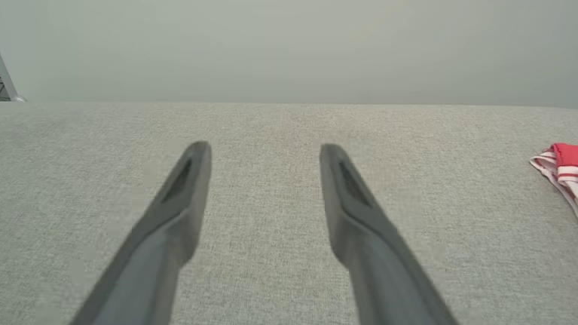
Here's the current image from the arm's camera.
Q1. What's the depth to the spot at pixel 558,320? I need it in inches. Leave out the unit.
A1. 9.1

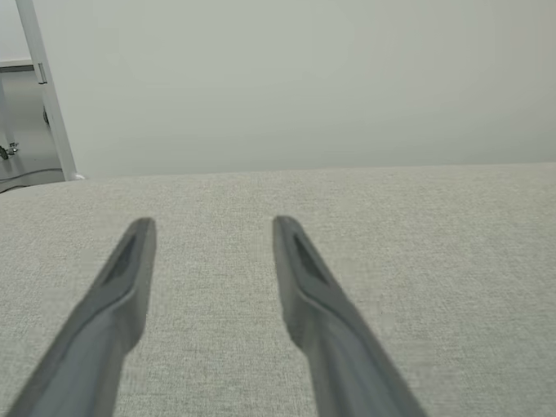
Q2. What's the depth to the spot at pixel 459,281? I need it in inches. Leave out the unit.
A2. 12.2

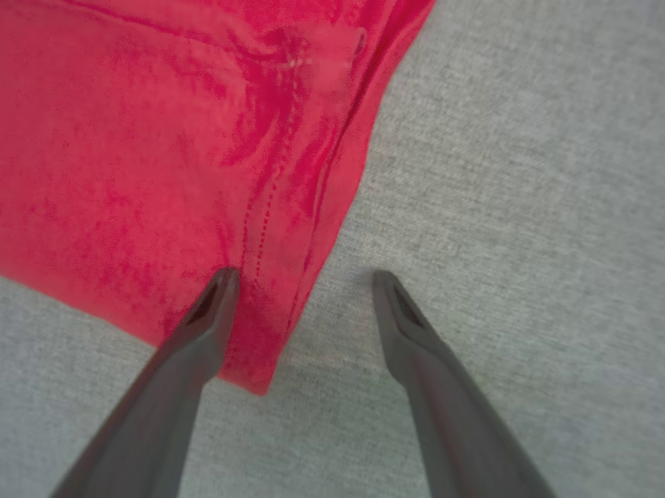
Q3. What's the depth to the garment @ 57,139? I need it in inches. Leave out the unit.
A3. 3.6

